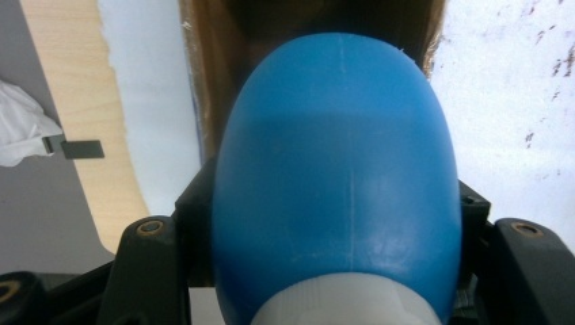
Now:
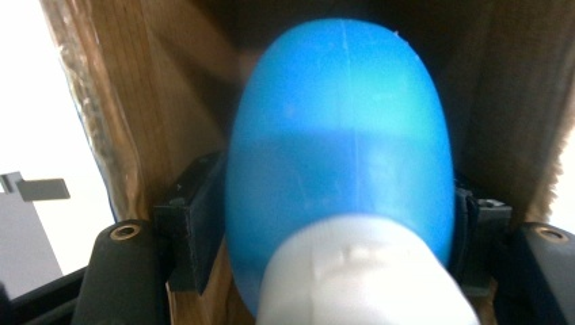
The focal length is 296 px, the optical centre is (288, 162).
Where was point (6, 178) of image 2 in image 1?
[48, 140]
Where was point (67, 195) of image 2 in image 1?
[102, 155]
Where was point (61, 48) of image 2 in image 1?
[184, 35]
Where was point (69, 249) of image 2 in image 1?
[101, 202]
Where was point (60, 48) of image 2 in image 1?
[184, 35]
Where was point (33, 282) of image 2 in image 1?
[69, 229]
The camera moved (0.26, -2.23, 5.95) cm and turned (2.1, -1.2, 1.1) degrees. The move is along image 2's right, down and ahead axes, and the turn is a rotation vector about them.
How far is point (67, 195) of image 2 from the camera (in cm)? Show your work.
Match in image 1: (102, 155)
Lens distortion: small
Without the rotation = (102, 155) rotated by (-2.1, 1.2, -1.1) degrees = (111, 169)
Disparity in x = 111 − 67 = 44 px
Pixels from centre = 111 − 288 = -177 px
Depth = (focal length × move right − pixels from centre × move ahead) ÷ disparity = (296 × 0.26 − (-177) × 5.95) ÷ 44 = (76.96 − (-1053.15)) ÷ 44 = 1130.11 ÷ 44 = 25.7 cm
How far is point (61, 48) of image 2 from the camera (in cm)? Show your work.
Match in image 1: (184, 35)
Lens distortion: small
Without the rotation = (184, 35) rotated by (-2.1, 1.2, -1.1) degrees = (190, 50)
Disparity in x = 190 − 61 = 129 px
Pixels from centre = 190 − 288 = -98 px
Depth = (focal length × move right − pixels from centre × move ahead) ÷ disparity = (296 × 0.26 − (-98) × 5.95) ÷ 129 = (76.96 − (-583.1)) ÷ 129 = 660.06 ÷ 129 = 5.1 cm
